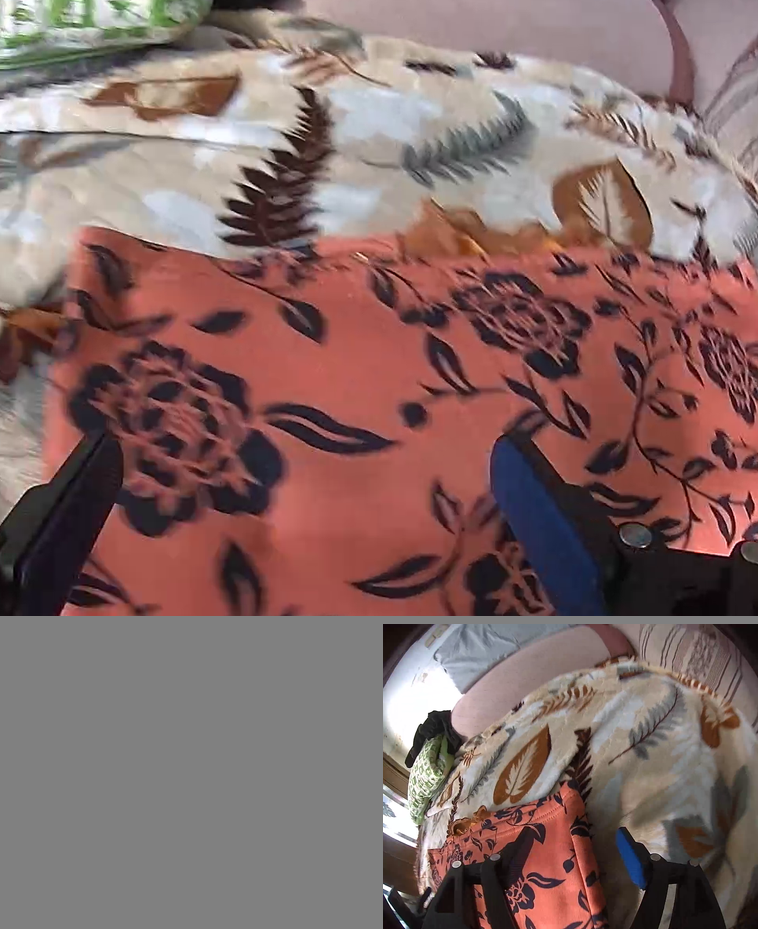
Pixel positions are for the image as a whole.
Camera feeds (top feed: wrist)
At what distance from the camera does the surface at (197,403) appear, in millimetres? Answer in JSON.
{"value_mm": 162}
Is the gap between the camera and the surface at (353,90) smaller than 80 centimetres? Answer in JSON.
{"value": true}
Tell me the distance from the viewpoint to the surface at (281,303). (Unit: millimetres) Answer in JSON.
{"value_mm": 210}
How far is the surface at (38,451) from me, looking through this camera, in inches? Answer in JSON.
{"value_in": 6.0}
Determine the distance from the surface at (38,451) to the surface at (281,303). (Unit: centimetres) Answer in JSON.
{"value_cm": 12.5}
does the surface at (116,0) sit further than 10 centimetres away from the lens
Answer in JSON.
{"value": true}
